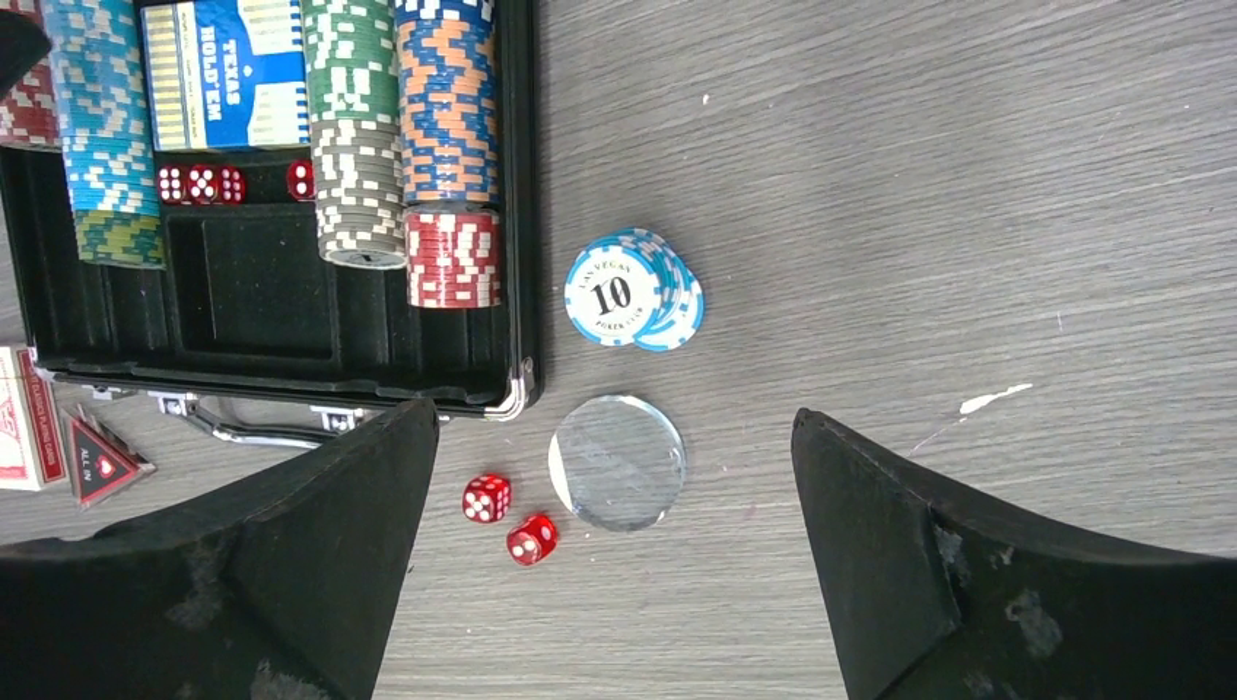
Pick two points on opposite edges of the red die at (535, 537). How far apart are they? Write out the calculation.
Physical span ≈ 2.4 cm
Endpoints: (512, 555), (554, 525)
Span in pixels = √((554 − 512)² + (555 − 525)²) = 52 px
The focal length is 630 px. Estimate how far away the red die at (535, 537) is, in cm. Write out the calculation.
Distance = focal length × physical span / span in pixels = 630 × 2.4 / 52 = 29.1 cm
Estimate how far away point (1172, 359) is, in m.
0.23
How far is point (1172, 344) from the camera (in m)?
0.23
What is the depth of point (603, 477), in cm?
29.3
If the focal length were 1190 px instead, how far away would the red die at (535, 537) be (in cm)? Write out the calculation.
Distance = focal length × physical span / span in pixels = 1190 × 2.4 / 52 = 54.9 cm
